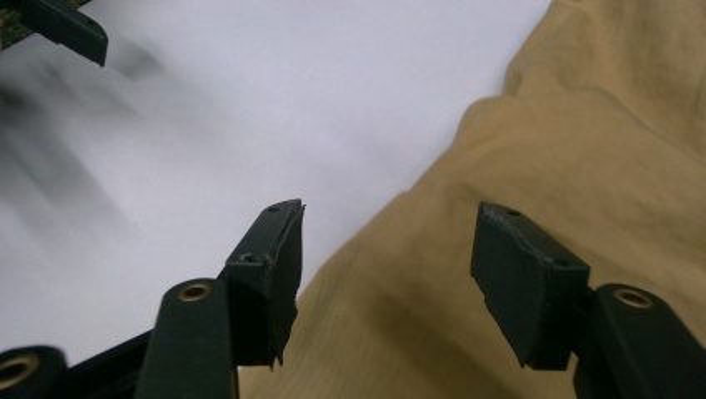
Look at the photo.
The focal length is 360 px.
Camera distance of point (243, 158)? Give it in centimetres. Roughly 19.5 cm.
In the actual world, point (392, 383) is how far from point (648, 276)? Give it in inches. Looks like 4.0 in.
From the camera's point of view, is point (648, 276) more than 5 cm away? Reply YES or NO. YES
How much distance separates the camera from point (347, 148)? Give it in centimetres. It's about 19.0 cm away.
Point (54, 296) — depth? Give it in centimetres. Somewhere near 16.8 cm.
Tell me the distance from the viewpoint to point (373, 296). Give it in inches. Estimated at 5.6 in.
